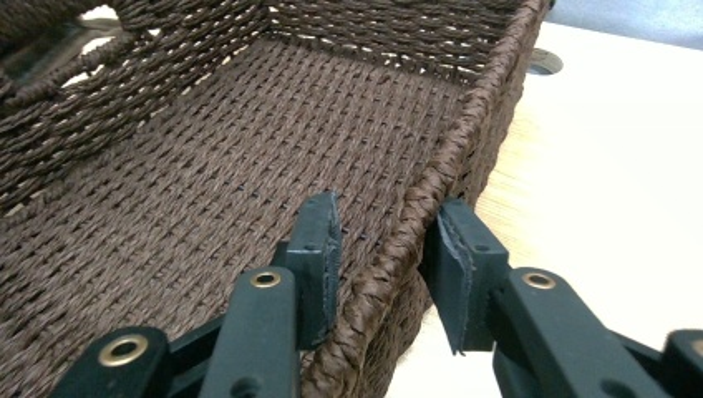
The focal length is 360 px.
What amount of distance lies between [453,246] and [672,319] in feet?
0.62

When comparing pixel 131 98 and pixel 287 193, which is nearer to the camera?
pixel 287 193

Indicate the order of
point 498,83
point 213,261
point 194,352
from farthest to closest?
1. point 213,261
2. point 498,83
3. point 194,352

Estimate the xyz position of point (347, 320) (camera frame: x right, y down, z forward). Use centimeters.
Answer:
(-0.1, 2.5, 7.5)

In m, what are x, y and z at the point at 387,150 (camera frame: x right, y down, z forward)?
(0.026, -0.034, 0.255)

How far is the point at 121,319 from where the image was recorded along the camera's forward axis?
193mm

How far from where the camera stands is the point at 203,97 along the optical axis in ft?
1.02

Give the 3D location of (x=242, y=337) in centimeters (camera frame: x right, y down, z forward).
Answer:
(-1.6, 2.1, 5.4)

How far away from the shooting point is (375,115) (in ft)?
0.92

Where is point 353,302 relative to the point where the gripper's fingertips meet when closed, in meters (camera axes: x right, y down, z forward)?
(-0.008, 0.016, -0.035)

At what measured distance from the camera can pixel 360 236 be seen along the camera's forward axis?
8.39 inches

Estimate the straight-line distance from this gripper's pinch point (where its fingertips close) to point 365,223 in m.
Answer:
0.11

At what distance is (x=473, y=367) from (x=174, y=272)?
17.0cm

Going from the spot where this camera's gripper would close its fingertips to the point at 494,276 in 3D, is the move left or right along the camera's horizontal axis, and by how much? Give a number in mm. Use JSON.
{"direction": "right", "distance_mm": 20}

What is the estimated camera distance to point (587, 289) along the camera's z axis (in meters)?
0.20

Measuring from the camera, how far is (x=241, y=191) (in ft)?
0.80

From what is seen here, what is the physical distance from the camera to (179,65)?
12.18 inches

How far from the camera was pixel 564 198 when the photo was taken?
24.3 cm

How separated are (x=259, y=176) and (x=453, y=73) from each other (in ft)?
0.59

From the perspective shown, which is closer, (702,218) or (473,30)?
(702,218)

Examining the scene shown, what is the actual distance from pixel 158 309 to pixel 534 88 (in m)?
0.34

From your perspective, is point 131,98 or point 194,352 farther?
point 131,98

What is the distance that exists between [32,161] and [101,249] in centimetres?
8.9

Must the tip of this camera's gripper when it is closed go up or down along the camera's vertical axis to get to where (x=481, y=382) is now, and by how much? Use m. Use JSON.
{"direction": "down", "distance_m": 0.083}

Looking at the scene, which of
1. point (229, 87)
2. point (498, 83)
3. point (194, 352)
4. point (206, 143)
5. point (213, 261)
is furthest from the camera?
point (229, 87)

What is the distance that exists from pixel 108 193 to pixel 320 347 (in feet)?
0.79

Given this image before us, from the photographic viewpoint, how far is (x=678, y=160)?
0.852 feet
